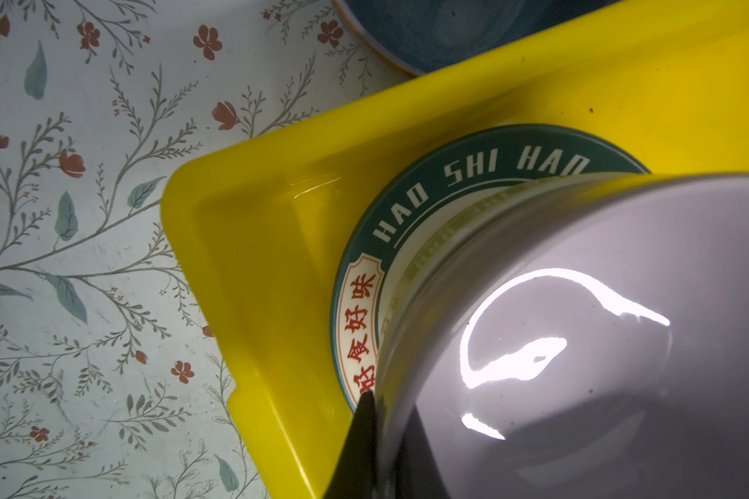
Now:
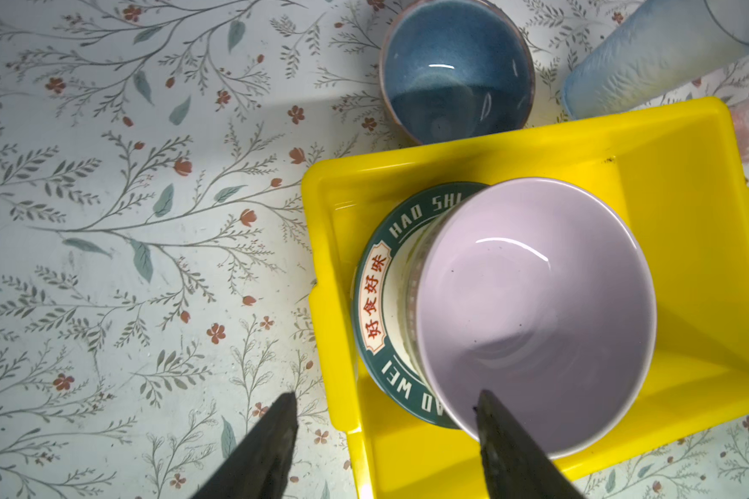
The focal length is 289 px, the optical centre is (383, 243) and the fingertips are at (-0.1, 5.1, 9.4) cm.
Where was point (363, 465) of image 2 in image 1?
out of view
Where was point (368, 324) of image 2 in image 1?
[358, 374]
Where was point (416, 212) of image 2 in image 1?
[417, 195]
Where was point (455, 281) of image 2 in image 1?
[475, 336]
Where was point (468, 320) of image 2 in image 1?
[500, 396]
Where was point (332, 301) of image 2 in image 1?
[264, 409]
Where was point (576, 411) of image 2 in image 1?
out of view
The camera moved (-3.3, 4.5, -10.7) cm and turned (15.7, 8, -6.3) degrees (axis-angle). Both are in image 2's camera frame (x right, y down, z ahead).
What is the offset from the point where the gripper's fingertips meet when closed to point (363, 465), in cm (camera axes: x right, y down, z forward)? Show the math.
Same point in image 1: out of view, so can't triangulate
Depth: about 18.8 cm
Right of the camera: about -1.3 cm
Down from the camera: about 13.6 cm
From the fingertips = (right, down, depth) - fingertips = (-1.3, 13.6, 18.8) - (-0.1, 5.1, 9.4) = (-1.2, 8.5, 9.4) cm
If I closed now, would that point be between the fingertips? no
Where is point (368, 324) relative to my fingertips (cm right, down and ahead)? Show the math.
Same point in image 1: (358, 374)
Lens distortion: small
Corrected for the turn = (358, 374) rotated by (-15.7, -8, 6.3) degrees = (285, 485)
Disparity in y = 485 - 324 = 161 px
Pixels from centre = 485 - 243 = 242 px
Depth = (focal length * move down - pixels from centre * move ahead) / disparity = (289 * 4.5 - 242 * (-10.7)) / 161 = (1300.5 - (-2589.4)) / 161 = 3889.9 / 161 = 24.2 cm
Right of the camera: about -1.3 cm
Down from the camera: about 6.3 cm
From the fingertips = (right, down, depth) - fingertips = (-1.3, 6.3, 24.2) - (-0.1, 5.1, 9.4) = (-1.2, 1.2, 14.8) cm
If I closed now, would that point be between the fingertips? no
